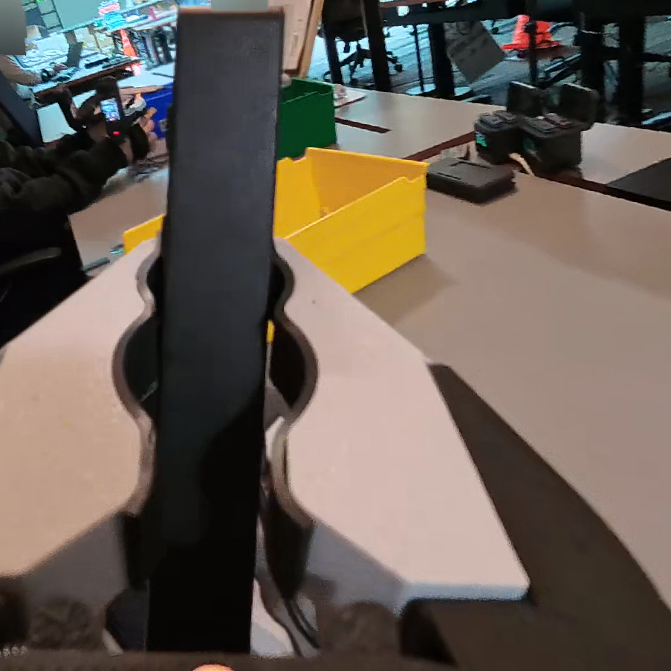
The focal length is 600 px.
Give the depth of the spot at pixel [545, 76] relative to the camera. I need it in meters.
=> 3.286 m
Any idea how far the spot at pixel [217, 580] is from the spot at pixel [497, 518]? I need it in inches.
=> 2.6 in
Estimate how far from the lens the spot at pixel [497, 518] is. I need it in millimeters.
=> 77 mm
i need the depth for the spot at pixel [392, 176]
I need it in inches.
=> 26.9 in
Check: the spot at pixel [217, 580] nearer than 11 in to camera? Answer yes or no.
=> yes
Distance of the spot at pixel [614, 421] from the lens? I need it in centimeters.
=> 45.5 cm
